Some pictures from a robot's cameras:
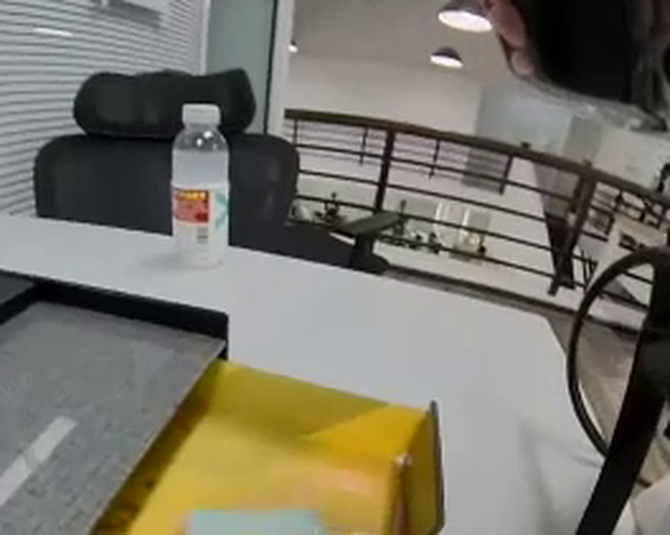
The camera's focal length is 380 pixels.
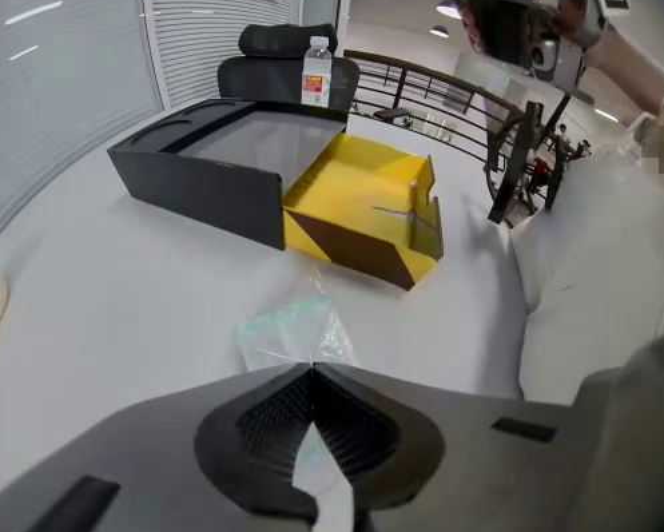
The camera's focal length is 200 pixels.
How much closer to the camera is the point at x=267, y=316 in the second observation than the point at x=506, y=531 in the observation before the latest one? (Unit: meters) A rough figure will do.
0.03
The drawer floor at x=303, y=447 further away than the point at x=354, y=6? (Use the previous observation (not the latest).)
no
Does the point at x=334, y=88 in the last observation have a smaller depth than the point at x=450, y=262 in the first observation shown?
yes
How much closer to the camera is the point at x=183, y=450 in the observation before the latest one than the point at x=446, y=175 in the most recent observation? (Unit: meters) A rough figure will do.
0.15
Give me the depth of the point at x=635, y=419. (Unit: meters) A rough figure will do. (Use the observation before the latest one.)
0.17
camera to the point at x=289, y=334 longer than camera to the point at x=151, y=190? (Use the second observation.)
no
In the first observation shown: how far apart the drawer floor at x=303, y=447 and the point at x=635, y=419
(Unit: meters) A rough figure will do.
0.19
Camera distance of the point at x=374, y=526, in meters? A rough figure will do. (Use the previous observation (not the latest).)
0.17
